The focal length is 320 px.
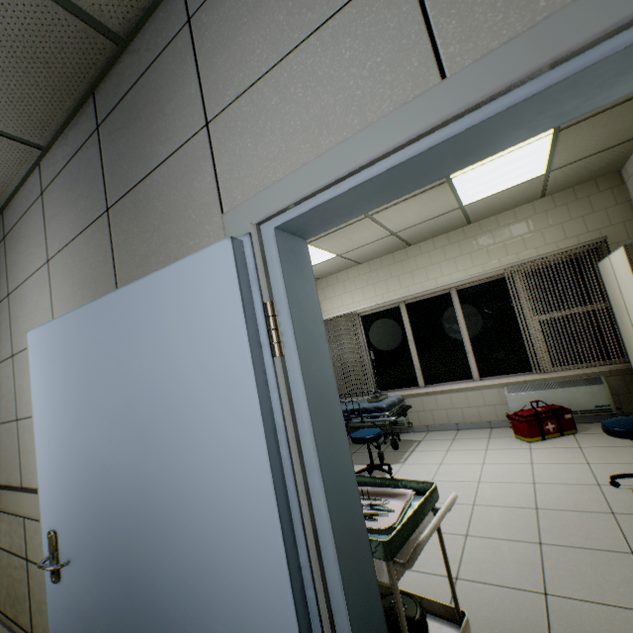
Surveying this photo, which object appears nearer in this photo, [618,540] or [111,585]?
[111,585]

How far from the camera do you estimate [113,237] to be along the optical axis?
164 centimetres

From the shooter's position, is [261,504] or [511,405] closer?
[261,504]

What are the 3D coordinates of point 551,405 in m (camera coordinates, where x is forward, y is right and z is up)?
(4.41, 3.27, -1.23)

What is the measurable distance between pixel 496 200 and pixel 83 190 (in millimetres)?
4756

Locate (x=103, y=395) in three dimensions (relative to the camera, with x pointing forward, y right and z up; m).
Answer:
(1.33, -0.90, -0.33)

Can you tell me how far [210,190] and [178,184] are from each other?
21 cm

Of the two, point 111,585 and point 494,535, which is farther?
point 494,535

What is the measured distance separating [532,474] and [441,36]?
13.0 ft

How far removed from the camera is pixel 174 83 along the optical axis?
4.49 ft

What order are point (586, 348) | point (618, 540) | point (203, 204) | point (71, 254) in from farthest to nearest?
point (586, 348)
point (618, 540)
point (71, 254)
point (203, 204)

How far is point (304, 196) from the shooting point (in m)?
0.97

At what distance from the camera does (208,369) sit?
1059 mm

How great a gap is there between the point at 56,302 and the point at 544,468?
4.65 m

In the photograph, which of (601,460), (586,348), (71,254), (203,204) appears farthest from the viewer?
(586,348)

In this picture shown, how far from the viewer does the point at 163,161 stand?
1405 mm

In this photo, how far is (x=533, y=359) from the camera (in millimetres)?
4672

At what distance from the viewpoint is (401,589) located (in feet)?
5.58

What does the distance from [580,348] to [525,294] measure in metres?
1.07

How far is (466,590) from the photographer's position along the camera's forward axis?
2.00 meters

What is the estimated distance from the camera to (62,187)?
1979 millimetres

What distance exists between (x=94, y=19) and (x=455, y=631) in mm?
3266

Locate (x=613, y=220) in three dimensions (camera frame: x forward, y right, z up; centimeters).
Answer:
(433, 406, 132)
